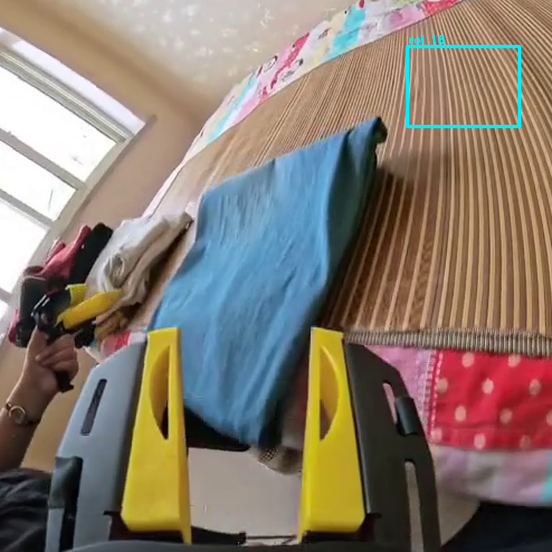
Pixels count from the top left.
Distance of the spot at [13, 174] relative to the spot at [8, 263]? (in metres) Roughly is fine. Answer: 0.6 meters.
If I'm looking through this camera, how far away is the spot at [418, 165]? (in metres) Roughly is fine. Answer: 0.3 meters.
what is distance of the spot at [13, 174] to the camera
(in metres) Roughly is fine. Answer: 1.5 meters.
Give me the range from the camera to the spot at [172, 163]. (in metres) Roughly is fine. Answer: 2.0 meters.
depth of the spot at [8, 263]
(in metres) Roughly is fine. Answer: 1.4 meters.
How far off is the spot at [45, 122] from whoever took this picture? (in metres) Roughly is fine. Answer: 1.6 meters.
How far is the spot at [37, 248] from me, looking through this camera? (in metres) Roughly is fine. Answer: 1.5 meters.
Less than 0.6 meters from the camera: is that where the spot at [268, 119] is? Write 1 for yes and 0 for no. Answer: 0
